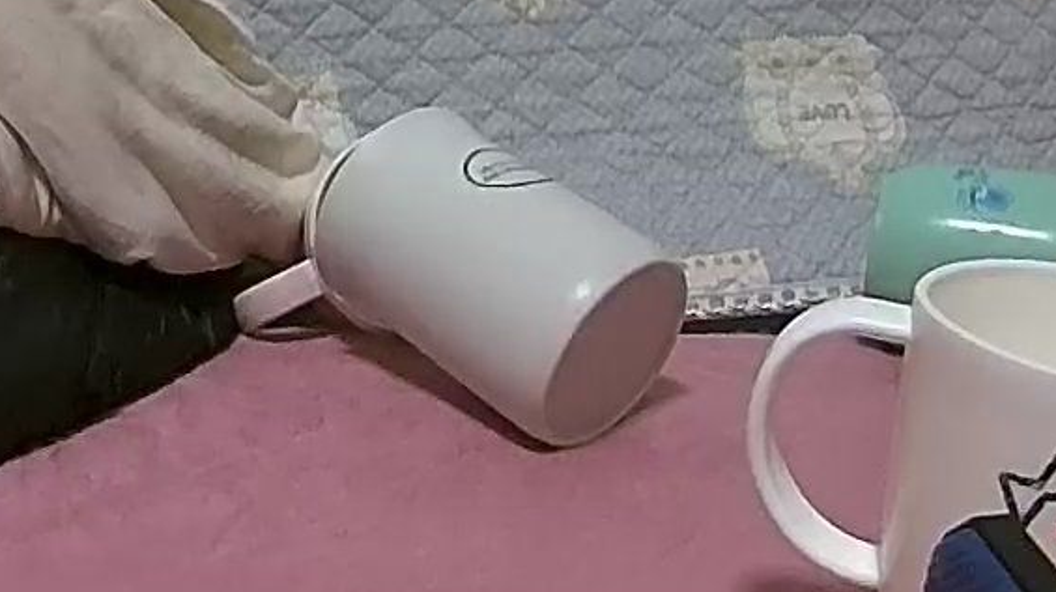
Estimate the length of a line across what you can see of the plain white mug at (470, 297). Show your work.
True size ≈ 13.3 cm
Edge pixels: (315, 197), (635, 404)
Size in the image = √((635 - 315)² + (404 - 197)²) = 381 px
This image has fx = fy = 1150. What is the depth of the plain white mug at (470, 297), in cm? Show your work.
Distance = focal length · true size / size in the image = 1150 · 13.3 / 381 = 40.1 cm
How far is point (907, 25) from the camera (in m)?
0.605
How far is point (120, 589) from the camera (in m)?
0.275
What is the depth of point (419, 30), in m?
0.612
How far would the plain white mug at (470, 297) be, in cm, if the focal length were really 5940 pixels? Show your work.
Distance = focal length · true size / size in the image = 5940 · 13.3 / 381 = 207.4 cm
